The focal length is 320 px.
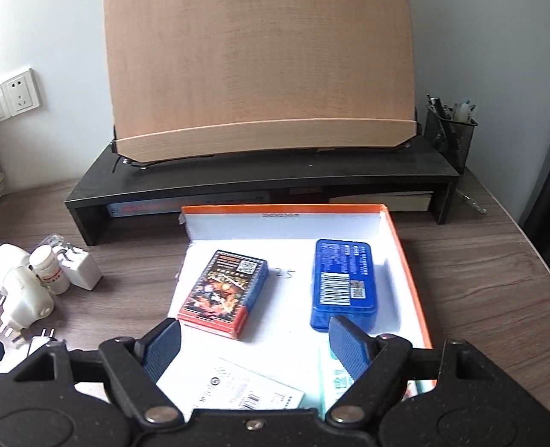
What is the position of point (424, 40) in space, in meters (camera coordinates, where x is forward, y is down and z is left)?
(0.430, -0.312, -0.256)

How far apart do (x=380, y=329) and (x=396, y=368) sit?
0.215 meters

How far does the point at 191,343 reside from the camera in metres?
0.267

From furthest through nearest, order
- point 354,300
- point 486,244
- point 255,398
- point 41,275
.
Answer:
point 486,244 > point 41,275 > point 354,300 > point 255,398

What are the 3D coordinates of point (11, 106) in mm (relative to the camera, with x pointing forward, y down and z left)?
(427, -241, 501)

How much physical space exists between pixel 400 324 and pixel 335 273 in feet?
0.255

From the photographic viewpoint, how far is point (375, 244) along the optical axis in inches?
13.96

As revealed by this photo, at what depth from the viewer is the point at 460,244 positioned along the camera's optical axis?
355 millimetres

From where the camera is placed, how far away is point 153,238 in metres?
0.387

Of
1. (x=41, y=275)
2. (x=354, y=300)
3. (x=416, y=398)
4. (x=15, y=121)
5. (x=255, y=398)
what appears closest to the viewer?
(x=416, y=398)

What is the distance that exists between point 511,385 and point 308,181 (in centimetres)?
30.0

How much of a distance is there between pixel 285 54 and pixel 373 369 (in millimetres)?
359

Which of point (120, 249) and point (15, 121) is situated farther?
point (15, 121)

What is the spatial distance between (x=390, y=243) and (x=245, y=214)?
0.159m

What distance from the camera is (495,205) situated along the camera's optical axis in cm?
41.9

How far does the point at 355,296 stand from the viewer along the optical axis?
26.2cm

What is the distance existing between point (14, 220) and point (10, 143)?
7.12 inches

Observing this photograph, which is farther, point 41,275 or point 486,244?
point 486,244

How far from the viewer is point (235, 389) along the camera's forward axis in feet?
0.679

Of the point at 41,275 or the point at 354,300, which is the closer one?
the point at 354,300

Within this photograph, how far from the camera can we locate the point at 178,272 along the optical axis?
33.9cm

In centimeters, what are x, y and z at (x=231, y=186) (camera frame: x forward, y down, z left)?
(34.0, -4.0, 4.7)

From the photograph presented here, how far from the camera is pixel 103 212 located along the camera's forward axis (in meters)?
0.407
